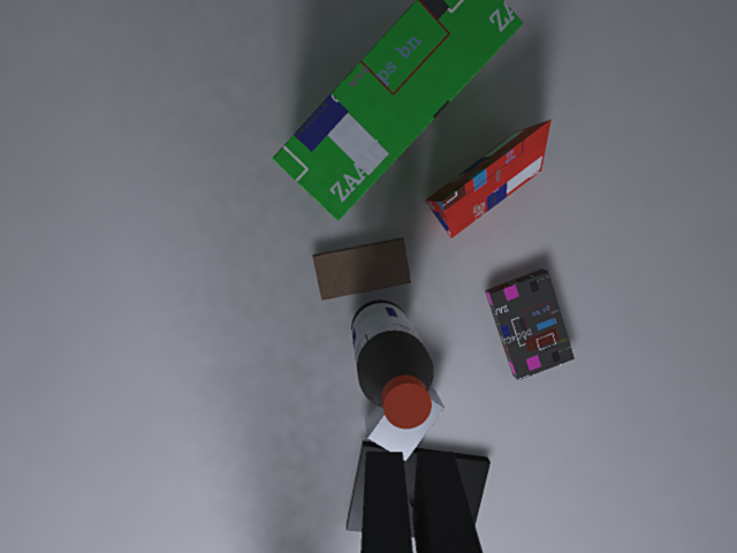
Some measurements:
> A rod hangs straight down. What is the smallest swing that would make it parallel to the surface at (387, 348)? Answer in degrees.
23
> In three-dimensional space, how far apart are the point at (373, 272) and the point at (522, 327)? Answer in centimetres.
15.4
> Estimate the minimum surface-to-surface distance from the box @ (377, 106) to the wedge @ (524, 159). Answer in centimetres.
5.1
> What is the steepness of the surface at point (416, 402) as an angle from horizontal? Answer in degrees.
0
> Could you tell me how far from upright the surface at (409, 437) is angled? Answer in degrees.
90
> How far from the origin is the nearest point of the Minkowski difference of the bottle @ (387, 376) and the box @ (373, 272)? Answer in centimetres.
1.2
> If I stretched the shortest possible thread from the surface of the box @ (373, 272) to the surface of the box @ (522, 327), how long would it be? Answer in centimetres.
7.5
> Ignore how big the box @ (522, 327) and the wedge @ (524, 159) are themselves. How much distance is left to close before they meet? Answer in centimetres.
6.2
